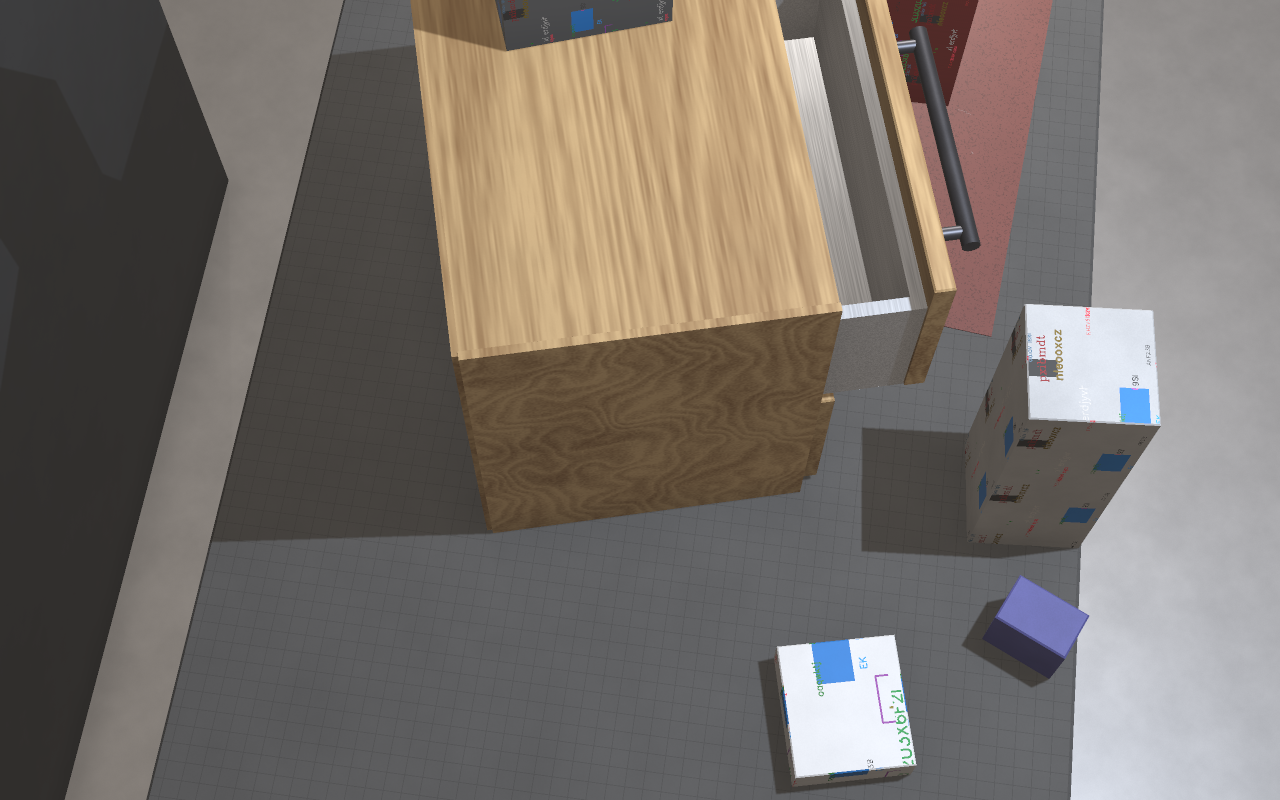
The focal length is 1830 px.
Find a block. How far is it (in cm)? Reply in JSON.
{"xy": [1035, 627], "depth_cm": 110.5}
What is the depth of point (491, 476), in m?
1.089
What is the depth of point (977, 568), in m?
1.170
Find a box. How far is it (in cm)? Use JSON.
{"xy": [1061, 424], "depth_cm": 99.8}
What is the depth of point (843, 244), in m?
1.110
